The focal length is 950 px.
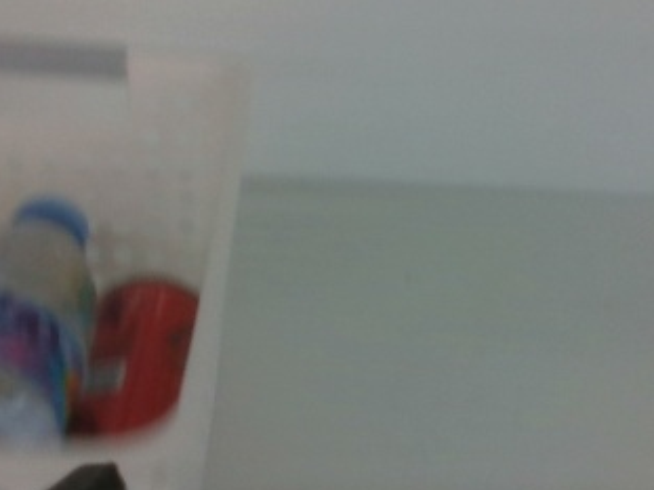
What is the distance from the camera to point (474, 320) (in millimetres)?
540

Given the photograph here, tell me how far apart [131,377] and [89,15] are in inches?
11.44

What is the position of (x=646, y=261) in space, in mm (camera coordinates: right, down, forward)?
(206, 11, 603)

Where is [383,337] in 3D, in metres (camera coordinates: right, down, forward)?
(0.031, 0.051, 0.523)

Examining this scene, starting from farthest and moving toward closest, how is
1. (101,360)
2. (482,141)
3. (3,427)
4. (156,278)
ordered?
(482,141) > (156,278) > (101,360) > (3,427)

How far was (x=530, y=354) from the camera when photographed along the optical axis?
51.4cm

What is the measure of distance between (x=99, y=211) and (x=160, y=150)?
4.5 cm

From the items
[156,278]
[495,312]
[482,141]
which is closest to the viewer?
[156,278]

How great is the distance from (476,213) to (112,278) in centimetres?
26.3

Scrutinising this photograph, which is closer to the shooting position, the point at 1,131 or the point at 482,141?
the point at 1,131

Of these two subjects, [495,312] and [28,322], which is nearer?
[28,322]

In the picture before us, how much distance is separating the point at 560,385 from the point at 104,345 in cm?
23.0

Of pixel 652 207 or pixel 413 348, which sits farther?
pixel 652 207

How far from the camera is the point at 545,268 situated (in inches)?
23.41

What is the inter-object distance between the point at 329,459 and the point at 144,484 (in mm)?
214

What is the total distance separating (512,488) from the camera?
0.418 m

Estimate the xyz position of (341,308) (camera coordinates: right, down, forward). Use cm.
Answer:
(0.8, 3.6, 54.7)

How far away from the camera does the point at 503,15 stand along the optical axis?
0.598m

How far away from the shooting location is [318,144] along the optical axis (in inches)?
25.47

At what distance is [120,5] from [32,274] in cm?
24.7

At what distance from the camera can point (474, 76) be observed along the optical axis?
619 mm

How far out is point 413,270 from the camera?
585mm

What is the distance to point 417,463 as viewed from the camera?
432 millimetres
